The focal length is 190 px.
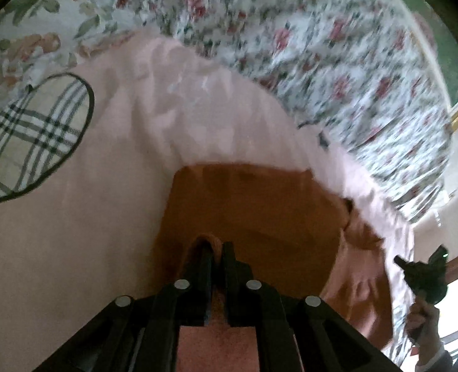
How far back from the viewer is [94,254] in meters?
0.11

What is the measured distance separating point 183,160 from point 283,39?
9.46 inches

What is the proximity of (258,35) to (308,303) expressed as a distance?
0.31m

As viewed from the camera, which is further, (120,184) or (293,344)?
(120,184)

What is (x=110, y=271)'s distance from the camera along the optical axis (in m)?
0.11

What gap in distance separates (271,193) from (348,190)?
0.24 m

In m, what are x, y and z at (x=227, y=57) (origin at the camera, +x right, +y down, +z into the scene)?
(0.001, -0.211, 0.263)

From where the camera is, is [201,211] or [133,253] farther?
[201,211]

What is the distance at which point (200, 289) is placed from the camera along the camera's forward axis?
0.231 feet

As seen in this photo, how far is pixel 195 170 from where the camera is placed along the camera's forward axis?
0.548 feet

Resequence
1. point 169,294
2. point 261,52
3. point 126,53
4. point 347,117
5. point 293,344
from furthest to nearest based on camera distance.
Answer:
1. point 347,117
2. point 261,52
3. point 126,53
4. point 169,294
5. point 293,344

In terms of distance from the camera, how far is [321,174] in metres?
0.28

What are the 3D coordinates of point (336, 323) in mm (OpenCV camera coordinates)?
(40, 48, 48)

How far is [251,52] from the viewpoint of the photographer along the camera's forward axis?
0.814 ft

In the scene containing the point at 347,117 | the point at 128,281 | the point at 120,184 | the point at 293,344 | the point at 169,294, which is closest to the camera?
the point at 293,344

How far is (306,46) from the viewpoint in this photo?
224 millimetres

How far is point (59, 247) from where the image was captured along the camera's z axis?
0.312 ft

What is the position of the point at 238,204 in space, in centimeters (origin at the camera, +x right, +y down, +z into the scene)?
(0.9, 1.7, 17.7)

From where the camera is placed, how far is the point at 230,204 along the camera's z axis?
0.17 m

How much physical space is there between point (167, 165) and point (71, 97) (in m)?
0.13

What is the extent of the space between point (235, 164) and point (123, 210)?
0.12 metres

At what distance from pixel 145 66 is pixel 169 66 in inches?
1.33
